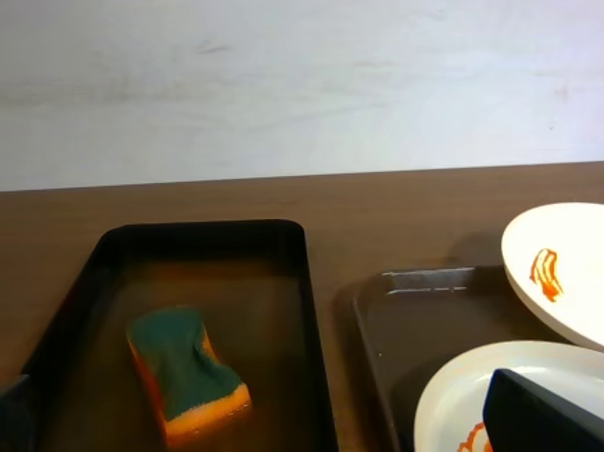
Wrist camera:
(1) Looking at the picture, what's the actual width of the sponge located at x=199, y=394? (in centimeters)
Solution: 4.7 cm
